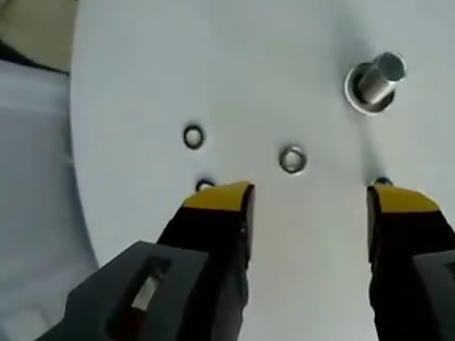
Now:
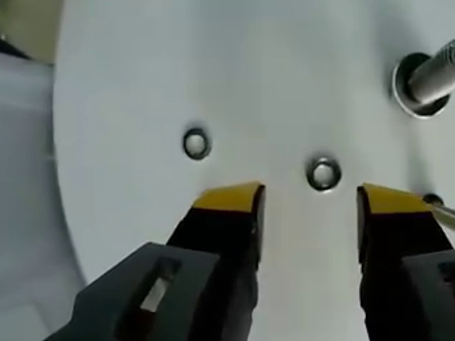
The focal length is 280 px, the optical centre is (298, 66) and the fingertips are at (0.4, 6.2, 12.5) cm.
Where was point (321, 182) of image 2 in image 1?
[290, 165]
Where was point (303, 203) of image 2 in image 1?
[279, 184]
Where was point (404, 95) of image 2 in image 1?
[354, 96]
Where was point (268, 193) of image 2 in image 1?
[256, 192]
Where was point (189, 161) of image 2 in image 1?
[188, 151]
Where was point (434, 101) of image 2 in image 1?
[380, 100]
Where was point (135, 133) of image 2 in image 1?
[143, 130]
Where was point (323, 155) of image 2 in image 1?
[293, 144]
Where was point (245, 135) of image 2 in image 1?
[233, 129]
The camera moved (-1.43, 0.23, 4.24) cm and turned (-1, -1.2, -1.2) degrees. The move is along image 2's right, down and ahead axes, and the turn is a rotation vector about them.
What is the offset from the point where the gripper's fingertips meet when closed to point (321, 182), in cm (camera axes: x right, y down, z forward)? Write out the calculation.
Match in image 1: (290, 165)
Lens distortion: too large to triangulate
Estimated depth ~ 14.2 cm
Right of the camera ~ 1.3 cm
Down from the camera ~ 6.3 cm
Offset = (right, down, depth) - fingertips = (1.3, 6.3, 14.2) - (0.4, 6.2, 12.5) = (0.9, 0.1, 1.7) cm
Is that point where the fingertips would close? no
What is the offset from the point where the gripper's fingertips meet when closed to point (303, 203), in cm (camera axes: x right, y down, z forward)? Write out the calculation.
Match in image 1: (279, 184)
Lens distortion: too large to triangulate
Estimated depth ~ 13.9 cm
Right of the camera ~ 0.3 cm
Down from the camera ~ 7.5 cm
Offset = (right, down, depth) - fingertips = (0.3, 7.5, 13.9) - (0.4, 6.2, 12.5) = (-0.1, 1.3, 1.4) cm
Is that point where the fingertips would close? maybe
